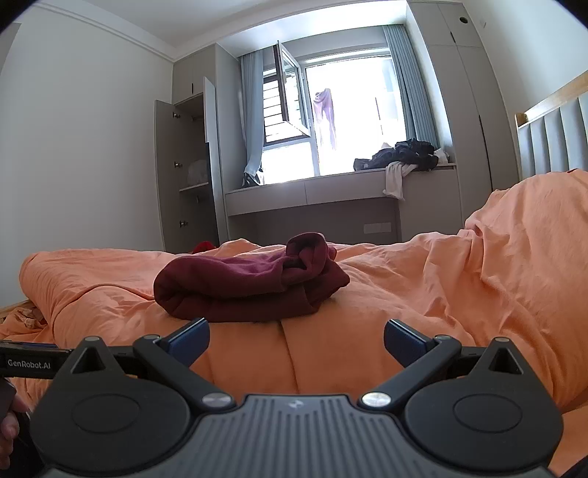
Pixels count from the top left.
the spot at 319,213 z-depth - 8.1 feet
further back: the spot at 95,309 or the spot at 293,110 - the spot at 293,110
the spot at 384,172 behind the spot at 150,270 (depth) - 3.1 feet
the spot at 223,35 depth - 6.3 feet
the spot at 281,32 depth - 6.5 feet
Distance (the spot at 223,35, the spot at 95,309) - 9.0 feet
